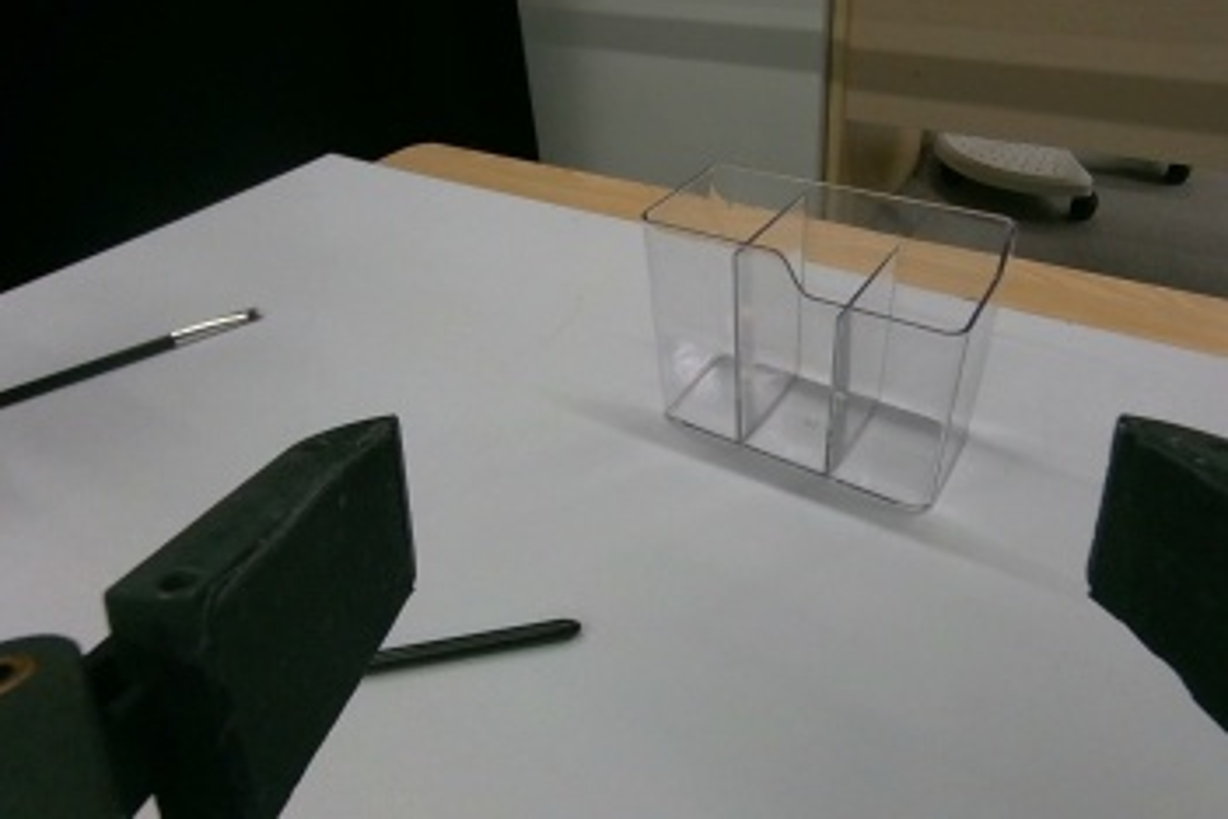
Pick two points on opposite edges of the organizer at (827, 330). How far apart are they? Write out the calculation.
Actual size ≈ 11.3 cm
Edges: (771, 454), (839, 186)
Apparent size = √((839 - 771)² + (454 - 186)²) = 276 px
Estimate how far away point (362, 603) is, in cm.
8.1
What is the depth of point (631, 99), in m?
1.68
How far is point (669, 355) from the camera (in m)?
0.33
